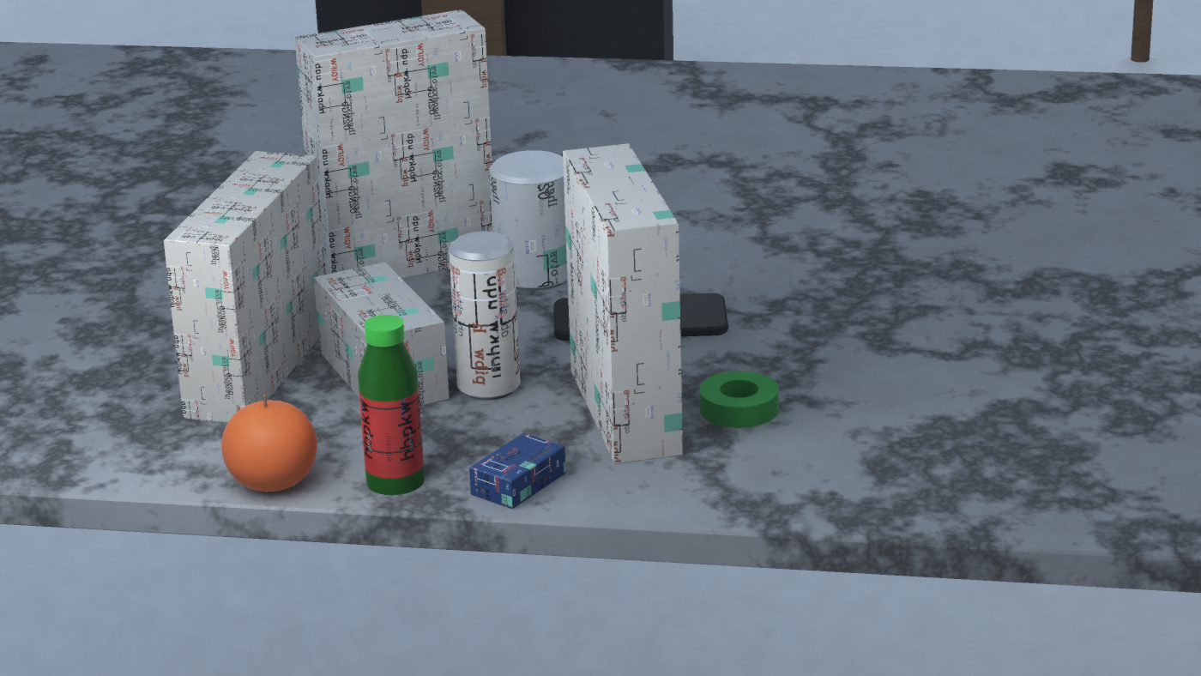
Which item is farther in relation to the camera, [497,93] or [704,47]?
[704,47]

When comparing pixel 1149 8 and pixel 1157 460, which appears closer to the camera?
pixel 1157 460

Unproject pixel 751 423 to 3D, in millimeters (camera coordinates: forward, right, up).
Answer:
(2142, 123, -69)

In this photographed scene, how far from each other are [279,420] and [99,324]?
38.0 centimetres

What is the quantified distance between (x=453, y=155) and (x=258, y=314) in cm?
30.2

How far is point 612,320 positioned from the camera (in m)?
2.038

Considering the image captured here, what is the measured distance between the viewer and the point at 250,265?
2146 mm

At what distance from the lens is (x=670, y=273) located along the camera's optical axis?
203.2 cm

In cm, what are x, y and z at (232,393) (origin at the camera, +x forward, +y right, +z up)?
(216.1, -30.2, -4.5)

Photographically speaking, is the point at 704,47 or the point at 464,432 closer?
the point at 464,432

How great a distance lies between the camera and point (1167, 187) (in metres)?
2.563

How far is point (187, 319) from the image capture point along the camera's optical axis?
214.2cm

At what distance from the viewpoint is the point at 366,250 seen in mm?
2396

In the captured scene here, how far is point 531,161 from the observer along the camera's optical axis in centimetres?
237.8

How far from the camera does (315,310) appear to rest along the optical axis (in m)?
2.299

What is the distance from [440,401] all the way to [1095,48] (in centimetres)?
349.4

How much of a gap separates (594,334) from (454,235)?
0.350 metres
